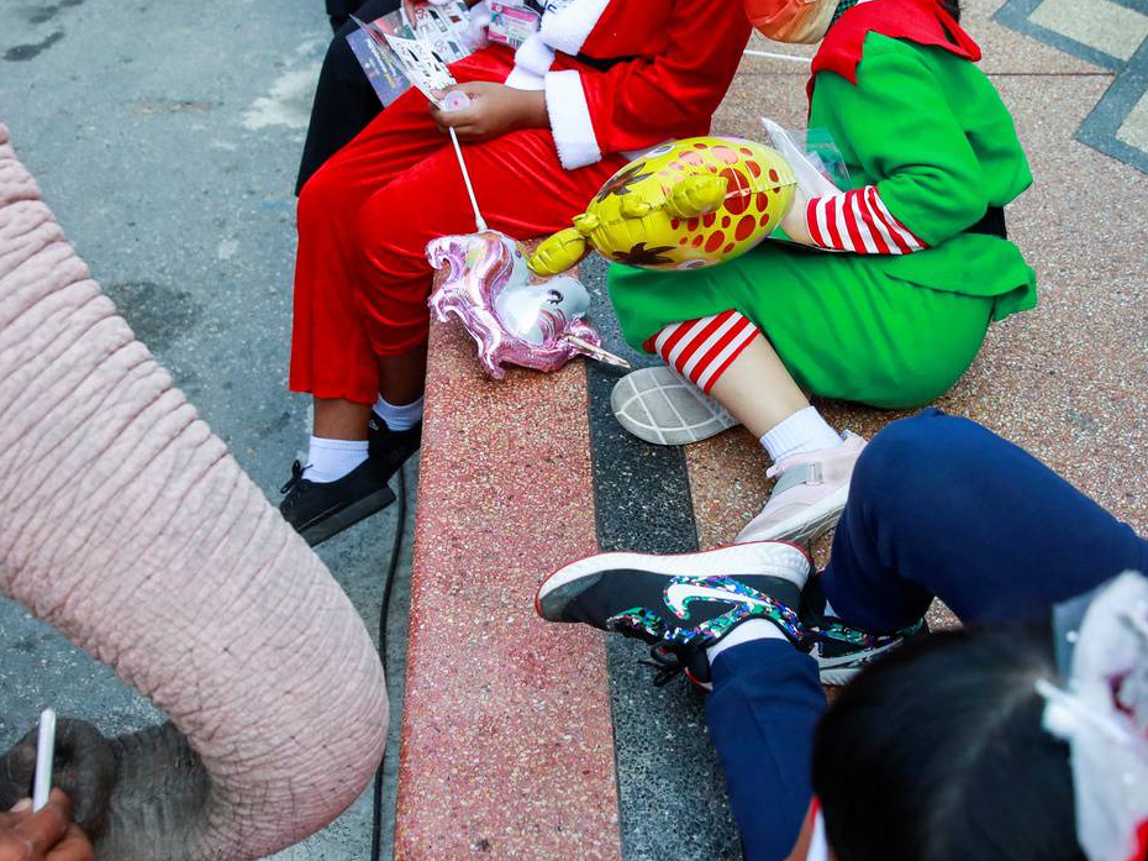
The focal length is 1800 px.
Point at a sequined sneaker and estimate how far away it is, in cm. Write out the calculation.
Location: (683, 597)
Opposite edges: (538, 602), (801, 592)
Size in pixels = sqrt((801 - 538)^2 + (602 - 592)^2) = 263 px
Real size: about 23.4 cm
Distance from the camera = focal length * real size / size in pixels = 1800 * 23.4 / 263 = 160.2 cm
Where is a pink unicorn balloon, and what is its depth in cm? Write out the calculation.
Location: (510, 305)
Opposite edges: (425, 251), (626, 367)
Size in pixels = sqrt((626 - 425)^2 + (367 - 251)^2) = 232 px
Real size: about 25.2 cm
Distance from the camera = focal length * real size / size in pixels = 1800 * 25.2 / 232 = 195.5 cm
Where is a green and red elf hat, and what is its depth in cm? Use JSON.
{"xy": [886, 9], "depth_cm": 180.2}
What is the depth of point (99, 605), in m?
1.036
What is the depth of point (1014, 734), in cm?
96.0
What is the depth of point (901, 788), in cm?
98.1
